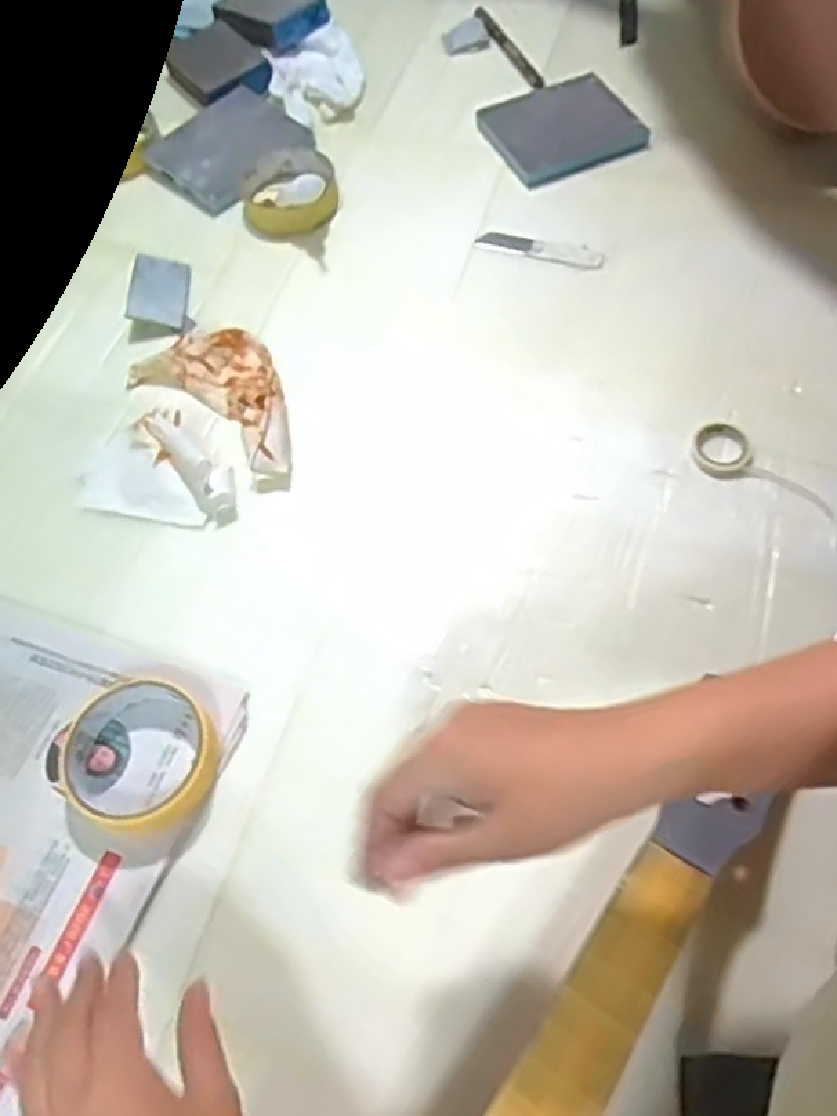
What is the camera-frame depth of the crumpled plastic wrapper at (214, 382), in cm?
63.6
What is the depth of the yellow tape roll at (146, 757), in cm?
50.6
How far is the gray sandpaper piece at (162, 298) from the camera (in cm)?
69.7
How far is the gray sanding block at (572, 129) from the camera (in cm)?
77.0
